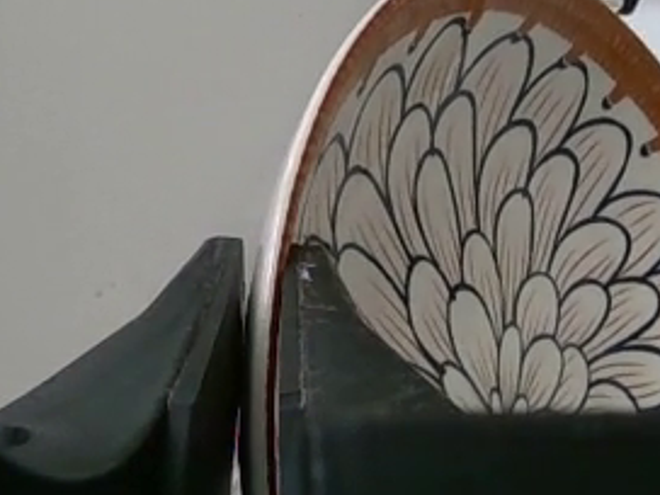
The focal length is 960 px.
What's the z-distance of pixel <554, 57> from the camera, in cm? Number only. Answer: 22.4
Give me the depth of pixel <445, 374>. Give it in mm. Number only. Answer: 188
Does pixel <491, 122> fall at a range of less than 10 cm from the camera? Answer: no
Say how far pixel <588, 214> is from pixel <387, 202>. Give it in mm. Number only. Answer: 70
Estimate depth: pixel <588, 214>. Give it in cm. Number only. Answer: 23.2
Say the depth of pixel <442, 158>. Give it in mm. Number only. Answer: 200
